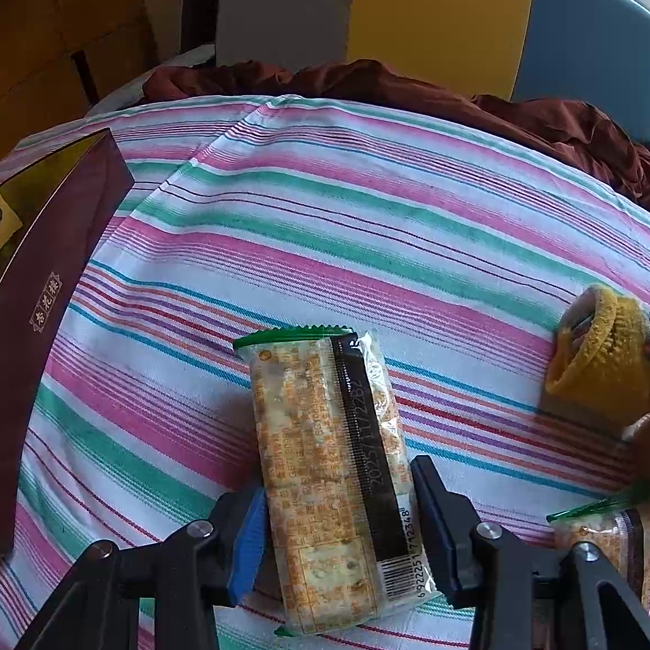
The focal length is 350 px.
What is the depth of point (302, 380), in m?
0.11
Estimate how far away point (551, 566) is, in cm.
6.2
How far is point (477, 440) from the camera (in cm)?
13.0
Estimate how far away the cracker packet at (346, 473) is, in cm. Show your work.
Real size: about 3.9 cm
Edges: (265, 486), (391, 467)
Size in pixels = sqrt((391 - 265)^2 + (486 - 467)^2) = 127 px
Distance = focal length * real size / size in pixels = 350 * 3.9 / 127 = 10.7 cm
